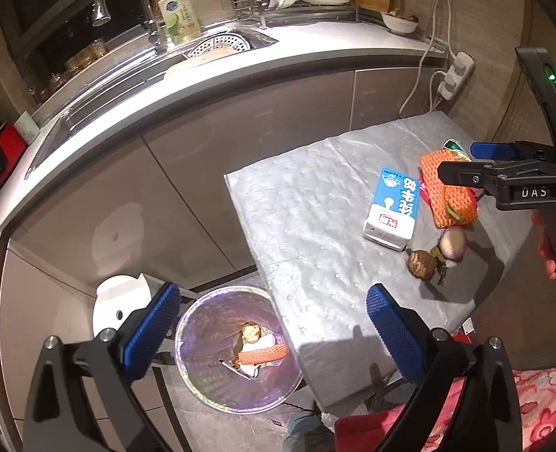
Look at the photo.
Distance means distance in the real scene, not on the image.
### How far off is pixel 139,117 from pixel 348,243? Tell me briefly.
About 15.3 inches apart.

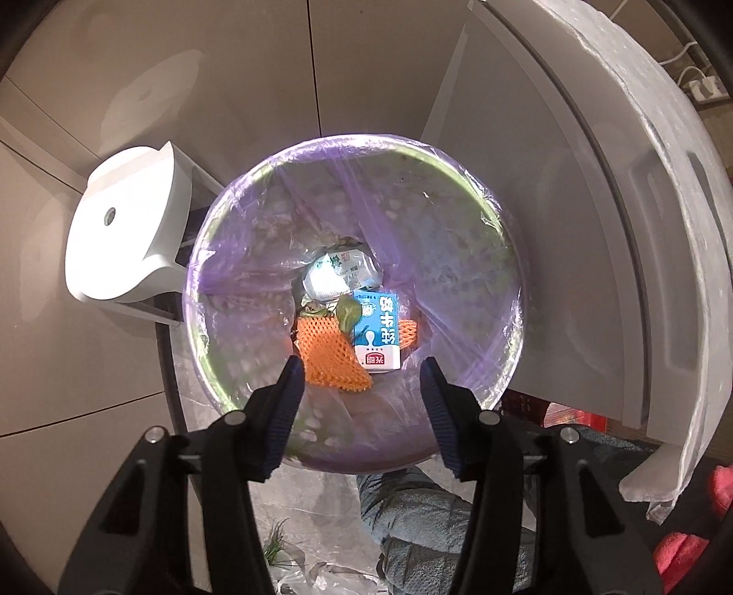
### How far off is pixel 333,76 from pixel 431,382? Tell me briefly.
About 17.6 inches apart.

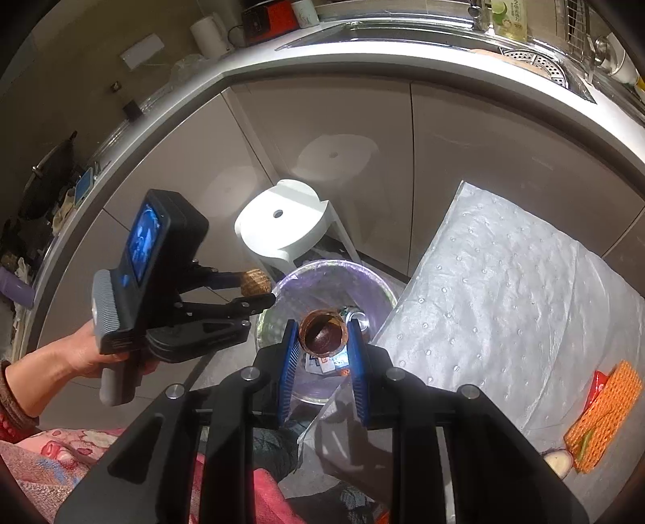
### How far off is pixel 160,135 from pixel 223,109? Tell me briefly.
About 7.9 inches apart.

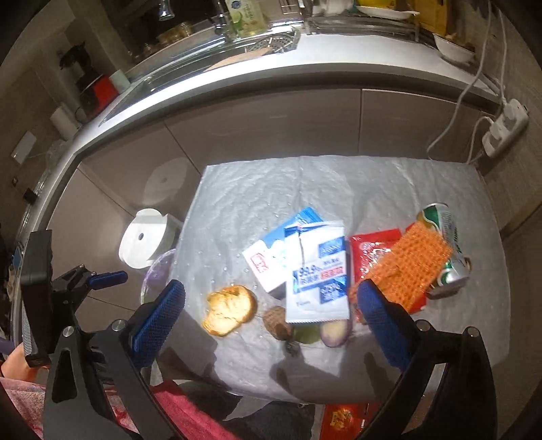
### How far off is pixel 355,115 from pixel 385,141? Tell me briefly.
About 3.7 inches apart.

